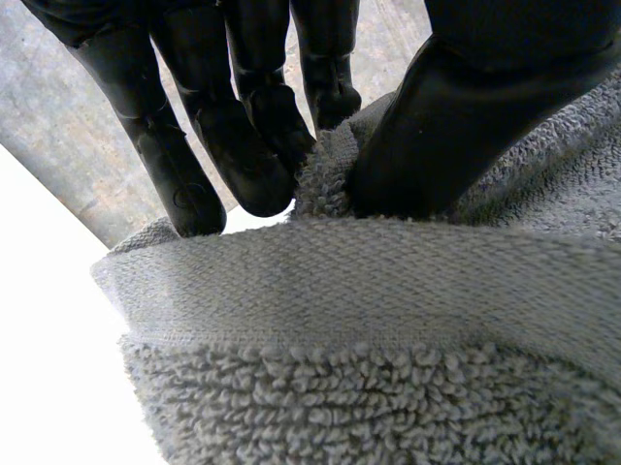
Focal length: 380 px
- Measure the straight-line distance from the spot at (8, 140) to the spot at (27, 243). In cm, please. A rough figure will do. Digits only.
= 15
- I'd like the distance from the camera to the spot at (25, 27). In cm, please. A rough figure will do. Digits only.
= 49
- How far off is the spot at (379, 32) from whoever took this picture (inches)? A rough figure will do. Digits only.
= 23
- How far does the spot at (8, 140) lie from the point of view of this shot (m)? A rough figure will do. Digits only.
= 0.52
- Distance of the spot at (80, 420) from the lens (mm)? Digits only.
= 617
